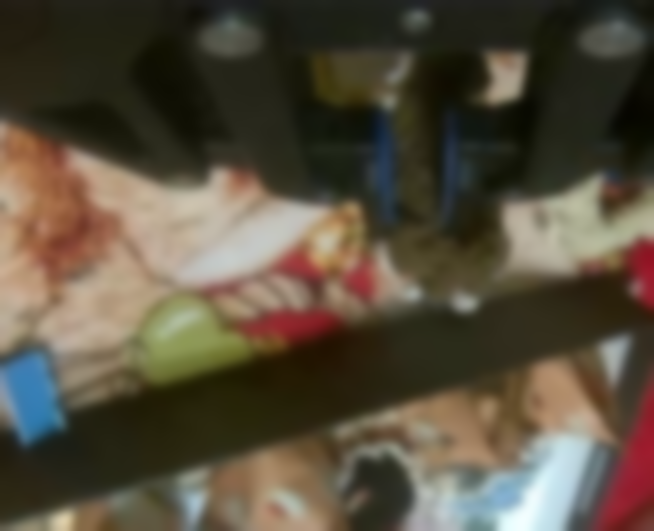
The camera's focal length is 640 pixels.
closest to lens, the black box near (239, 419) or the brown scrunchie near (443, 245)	The brown scrunchie
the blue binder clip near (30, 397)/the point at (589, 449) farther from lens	The point at (589, 449)
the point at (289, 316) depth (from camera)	21.0 centimetres
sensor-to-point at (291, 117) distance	7.9 centimetres
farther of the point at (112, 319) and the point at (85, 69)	The point at (112, 319)
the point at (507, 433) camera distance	21.3 centimetres
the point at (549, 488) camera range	32.2 centimetres
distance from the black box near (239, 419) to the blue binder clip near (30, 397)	6.4 centimetres
